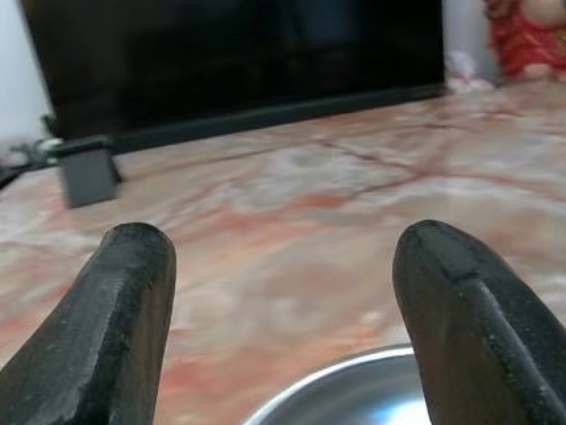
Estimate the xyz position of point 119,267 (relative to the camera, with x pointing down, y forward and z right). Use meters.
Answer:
(0.008, 0.079, -0.025)

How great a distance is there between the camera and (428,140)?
68.0 centimetres

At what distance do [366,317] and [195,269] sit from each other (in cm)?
16.5

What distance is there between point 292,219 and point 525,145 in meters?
0.289

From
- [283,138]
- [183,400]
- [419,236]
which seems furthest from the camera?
[283,138]

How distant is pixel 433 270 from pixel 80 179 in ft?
2.064

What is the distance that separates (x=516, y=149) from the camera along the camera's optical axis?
1.977 ft

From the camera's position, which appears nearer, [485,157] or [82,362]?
[82,362]

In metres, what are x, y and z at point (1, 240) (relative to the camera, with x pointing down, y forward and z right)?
(0.032, 0.588, -0.323)

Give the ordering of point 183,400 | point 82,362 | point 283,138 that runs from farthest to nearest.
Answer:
point 283,138, point 183,400, point 82,362

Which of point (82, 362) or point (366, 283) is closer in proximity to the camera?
point (82, 362)

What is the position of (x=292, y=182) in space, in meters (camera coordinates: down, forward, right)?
(-0.034, 0.608, 0.010)

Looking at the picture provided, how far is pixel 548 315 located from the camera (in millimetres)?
72

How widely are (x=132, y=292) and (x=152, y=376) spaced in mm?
14

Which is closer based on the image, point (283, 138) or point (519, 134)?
point (519, 134)

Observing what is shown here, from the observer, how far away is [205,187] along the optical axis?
2.103 ft

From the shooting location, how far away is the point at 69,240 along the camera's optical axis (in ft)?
1.816

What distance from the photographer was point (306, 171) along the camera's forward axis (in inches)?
25.02

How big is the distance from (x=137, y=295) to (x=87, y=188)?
2.044ft

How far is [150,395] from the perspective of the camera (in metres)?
0.077

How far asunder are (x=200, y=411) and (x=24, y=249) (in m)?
0.353

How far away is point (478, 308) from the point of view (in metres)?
0.073

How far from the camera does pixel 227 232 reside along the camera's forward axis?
0.509 meters
